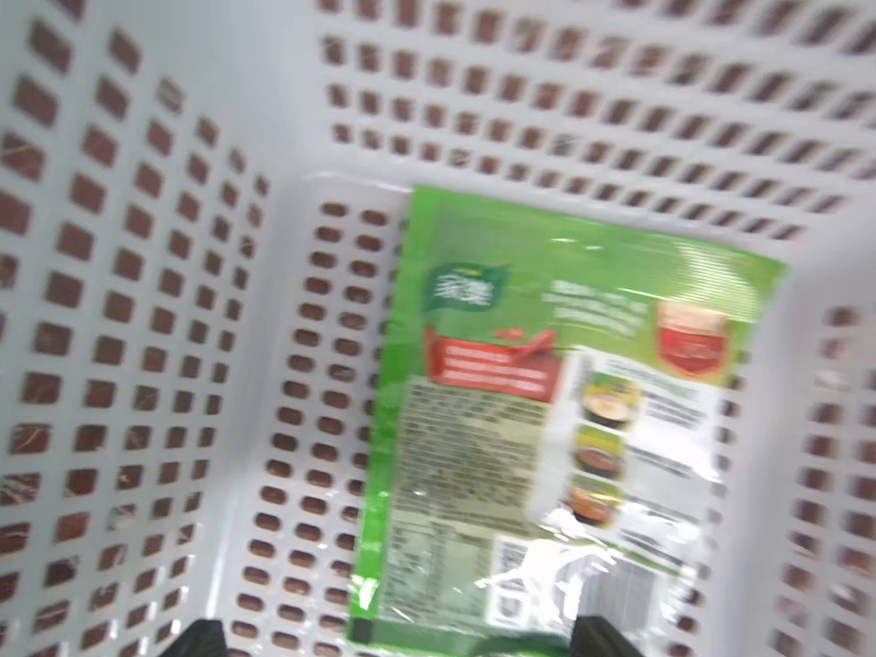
If I slice the image with a vertical cut through the gripper, which piece, right or left, would contain the green packet at (569, 331)?
[A] right [B] left
A
Looking through the wrist camera, on which side of the gripper would you find the green packet at (569, 331): right or left?
[A] right [B] left
A
If the robot shifts sideways to the camera's left, does it go away from or toward the white basket at (798, 131)?
[A] toward [B] away from
B
